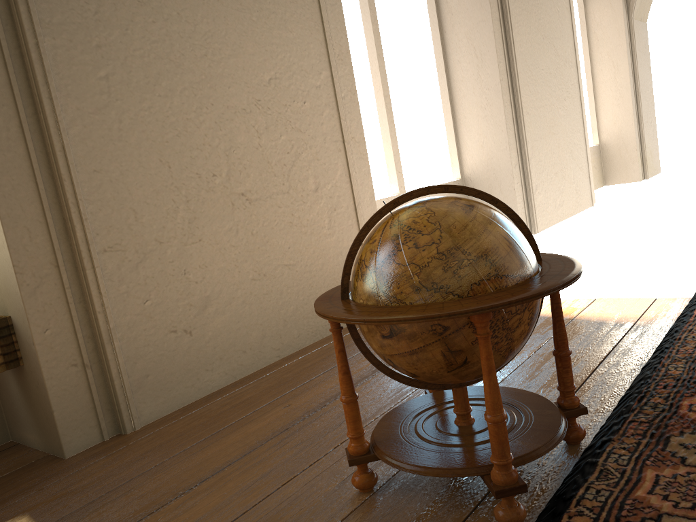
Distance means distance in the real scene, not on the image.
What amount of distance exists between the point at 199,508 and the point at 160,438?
1.20 meters

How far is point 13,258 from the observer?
3.94m

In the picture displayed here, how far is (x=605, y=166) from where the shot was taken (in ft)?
53.9

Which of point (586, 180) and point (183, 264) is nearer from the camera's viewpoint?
point (183, 264)

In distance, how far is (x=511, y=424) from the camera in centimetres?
294

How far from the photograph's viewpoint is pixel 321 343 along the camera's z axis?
590cm

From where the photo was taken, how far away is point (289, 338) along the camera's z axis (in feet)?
18.8

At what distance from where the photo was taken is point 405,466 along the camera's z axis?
2.74 metres

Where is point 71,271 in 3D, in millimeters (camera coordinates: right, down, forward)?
(-1944, -11, 4231)

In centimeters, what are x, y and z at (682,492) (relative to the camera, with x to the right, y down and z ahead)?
(140, 92, 252)

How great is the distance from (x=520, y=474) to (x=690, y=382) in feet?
4.45

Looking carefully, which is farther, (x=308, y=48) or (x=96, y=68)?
(x=308, y=48)

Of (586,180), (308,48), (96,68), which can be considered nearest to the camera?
(96,68)

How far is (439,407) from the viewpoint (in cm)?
329

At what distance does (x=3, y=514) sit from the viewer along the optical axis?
138 inches

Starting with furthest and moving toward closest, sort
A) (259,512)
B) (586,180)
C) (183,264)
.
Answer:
(586,180), (183,264), (259,512)

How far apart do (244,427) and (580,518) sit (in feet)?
7.76

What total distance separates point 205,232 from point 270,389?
1398 mm

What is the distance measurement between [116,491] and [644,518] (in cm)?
279

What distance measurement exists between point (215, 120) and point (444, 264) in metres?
3.29

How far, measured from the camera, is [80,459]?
13.4 ft

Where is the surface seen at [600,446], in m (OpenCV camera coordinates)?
(1.26, 0.86, 3.00)

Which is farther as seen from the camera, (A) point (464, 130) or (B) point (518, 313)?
(A) point (464, 130)
